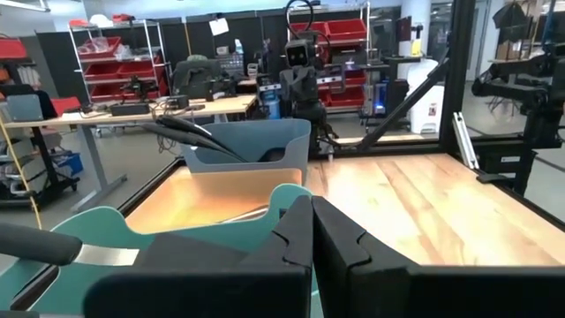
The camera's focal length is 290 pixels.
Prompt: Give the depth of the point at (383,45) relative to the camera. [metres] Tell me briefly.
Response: Somewhere near 3.76 m.

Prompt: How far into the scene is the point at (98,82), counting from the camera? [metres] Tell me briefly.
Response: It's 4.02 m away.

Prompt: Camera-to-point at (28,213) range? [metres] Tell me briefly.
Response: I'd say 2.30 m.

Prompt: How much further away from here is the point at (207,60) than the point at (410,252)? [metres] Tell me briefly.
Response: 2.41 m behind.

